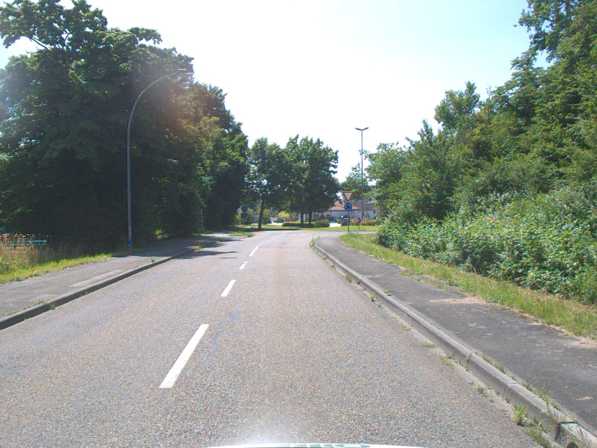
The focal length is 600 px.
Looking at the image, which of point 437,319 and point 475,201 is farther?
point 475,201

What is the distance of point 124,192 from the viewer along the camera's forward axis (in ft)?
105

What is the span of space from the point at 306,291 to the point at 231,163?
5511 cm

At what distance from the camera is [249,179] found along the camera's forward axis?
70.6m

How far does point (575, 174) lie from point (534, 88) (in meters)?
16.1

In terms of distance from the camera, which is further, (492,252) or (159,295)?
(492,252)

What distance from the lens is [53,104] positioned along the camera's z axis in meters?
28.4

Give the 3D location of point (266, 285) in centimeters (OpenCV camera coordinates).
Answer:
(-71, 131, 1356)

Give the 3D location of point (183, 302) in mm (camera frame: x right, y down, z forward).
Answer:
(-2083, 1349, 10879)

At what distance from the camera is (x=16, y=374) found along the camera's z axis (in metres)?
6.15

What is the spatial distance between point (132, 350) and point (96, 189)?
2433 centimetres

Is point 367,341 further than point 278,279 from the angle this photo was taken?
No

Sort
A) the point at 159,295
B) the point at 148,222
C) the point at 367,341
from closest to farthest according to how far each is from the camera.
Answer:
the point at 367,341
the point at 159,295
the point at 148,222

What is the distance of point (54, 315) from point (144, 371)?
178 inches

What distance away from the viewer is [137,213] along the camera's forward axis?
31.6 m

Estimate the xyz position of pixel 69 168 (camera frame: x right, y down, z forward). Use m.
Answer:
(-10.88, -2.51, 28.48)

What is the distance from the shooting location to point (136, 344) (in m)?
7.35

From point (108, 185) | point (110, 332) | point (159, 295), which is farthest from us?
point (108, 185)

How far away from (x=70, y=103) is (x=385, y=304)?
850 inches

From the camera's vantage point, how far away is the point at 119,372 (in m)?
5.98

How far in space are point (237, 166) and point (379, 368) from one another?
61181mm

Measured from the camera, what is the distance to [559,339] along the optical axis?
6939 millimetres

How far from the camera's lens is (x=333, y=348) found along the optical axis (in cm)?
712
